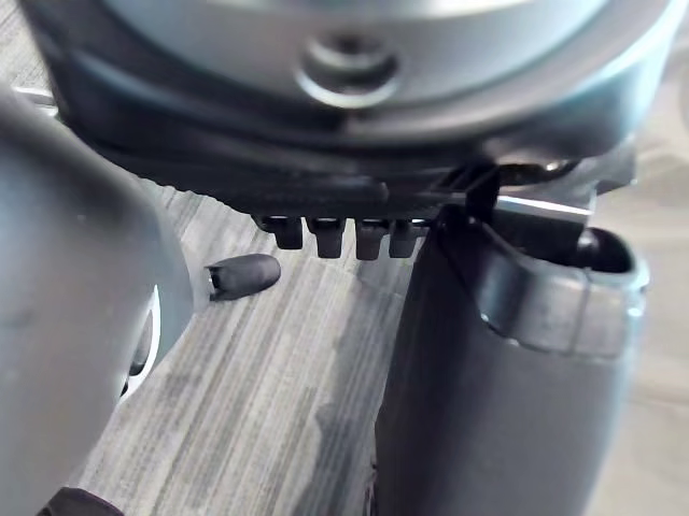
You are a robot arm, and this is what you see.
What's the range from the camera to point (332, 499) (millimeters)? 606
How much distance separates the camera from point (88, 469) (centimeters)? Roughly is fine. 48
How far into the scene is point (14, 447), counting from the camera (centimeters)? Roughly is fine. 10
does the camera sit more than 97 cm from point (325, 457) no
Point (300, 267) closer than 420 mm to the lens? no
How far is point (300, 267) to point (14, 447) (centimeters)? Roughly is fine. 51
